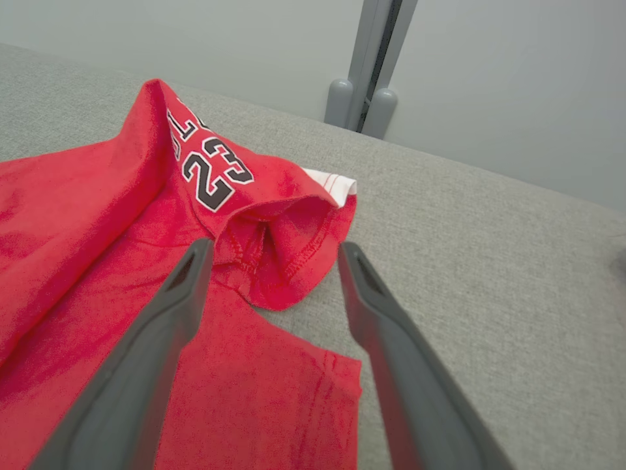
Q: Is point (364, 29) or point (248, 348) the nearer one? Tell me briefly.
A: Point (248, 348) is nearer the lens.
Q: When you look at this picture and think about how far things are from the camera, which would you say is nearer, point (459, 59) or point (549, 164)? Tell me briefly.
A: Point (459, 59) is closer.
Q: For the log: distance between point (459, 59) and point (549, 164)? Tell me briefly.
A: Estimated: 22.2cm.
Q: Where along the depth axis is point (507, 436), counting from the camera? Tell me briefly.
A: 15.7cm.
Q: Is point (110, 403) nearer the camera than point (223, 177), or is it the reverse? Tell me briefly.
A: It looks like point (110, 403) is nearer.
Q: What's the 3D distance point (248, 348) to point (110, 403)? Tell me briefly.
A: About 10.0cm, straight-line.
